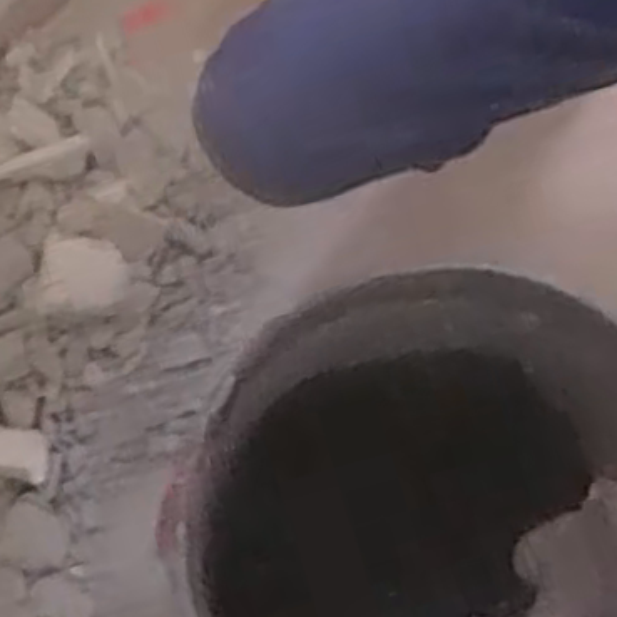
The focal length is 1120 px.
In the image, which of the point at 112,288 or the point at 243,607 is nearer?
the point at 243,607

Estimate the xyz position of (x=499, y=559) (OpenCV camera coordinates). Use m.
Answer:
(0.125, 0.165, 0.745)

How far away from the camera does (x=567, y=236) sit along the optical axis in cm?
106.8

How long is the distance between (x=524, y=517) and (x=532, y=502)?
12 millimetres

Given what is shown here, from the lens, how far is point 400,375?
0.789 meters

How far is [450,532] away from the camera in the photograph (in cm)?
75.5

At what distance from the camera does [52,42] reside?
1.057 metres

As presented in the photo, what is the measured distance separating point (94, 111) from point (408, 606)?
1.778 feet

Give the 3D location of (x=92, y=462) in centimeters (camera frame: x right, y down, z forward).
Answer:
(-18.5, 13.2, 95.3)

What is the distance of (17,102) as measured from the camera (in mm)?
1001

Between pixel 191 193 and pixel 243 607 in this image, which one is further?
pixel 191 193

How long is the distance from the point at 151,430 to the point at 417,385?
0.913ft

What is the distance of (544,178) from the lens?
106.6 centimetres

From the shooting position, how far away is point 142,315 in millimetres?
970

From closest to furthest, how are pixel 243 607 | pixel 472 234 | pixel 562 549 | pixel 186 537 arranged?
1. pixel 562 549
2. pixel 186 537
3. pixel 243 607
4. pixel 472 234

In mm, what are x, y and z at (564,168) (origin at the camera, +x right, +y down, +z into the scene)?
(241, -133, 1065)

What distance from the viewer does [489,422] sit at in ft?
2.562

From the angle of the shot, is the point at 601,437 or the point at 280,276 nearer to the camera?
the point at 601,437

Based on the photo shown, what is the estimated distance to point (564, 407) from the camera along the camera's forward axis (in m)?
0.778

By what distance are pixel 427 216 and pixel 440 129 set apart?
39.7cm

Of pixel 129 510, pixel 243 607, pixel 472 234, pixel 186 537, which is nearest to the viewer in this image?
pixel 186 537

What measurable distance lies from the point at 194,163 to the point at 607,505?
707mm

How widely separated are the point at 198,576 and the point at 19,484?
0.370 metres
